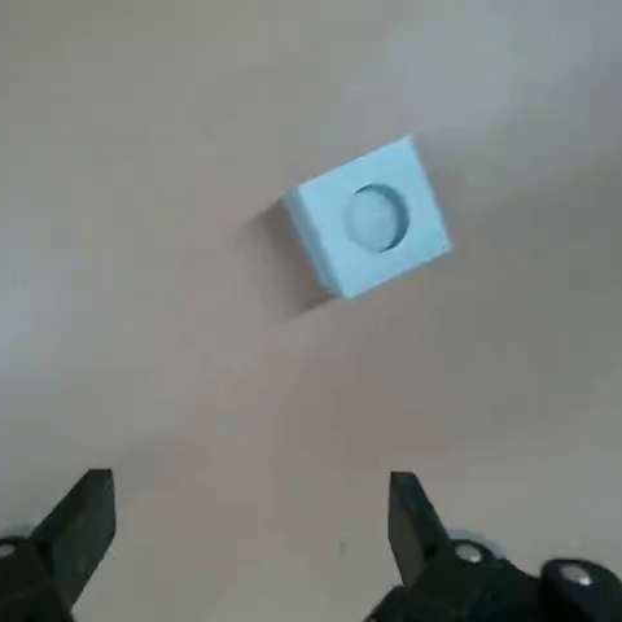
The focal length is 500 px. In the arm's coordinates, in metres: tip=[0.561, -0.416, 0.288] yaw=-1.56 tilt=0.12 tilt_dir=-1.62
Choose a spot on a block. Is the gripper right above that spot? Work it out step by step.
Block: pixel (366, 219)
Where the gripper would land: (237, 333)
Offset right in the picture ≈ 0.093 m
Offset up in the picture ≈ 0.093 m
Picture right, in the arm's axes = (cos(yaw), sin(yaw)) = (cos(-1.56), sin(-1.56)) = (0.011, -1.000)
Picture up, in the arm's axes = (-sin(yaw), cos(yaw)) = (1.000, 0.011)
Move = offset right × picture right + offset up × picture up = 0.093 × (0.011, -1.000) + 0.093 × (1.000, 0.011) = (0.094, -0.092) m
Target = tip + move = (0.561, -0.416) + (0.094, -0.092) = (0.655, -0.508) m
Distance to move = √(0.094² + (-0.092)²) = 0.132 m
Lined up (within 0.02 m)? 0.132 ≥ 0.02, so no
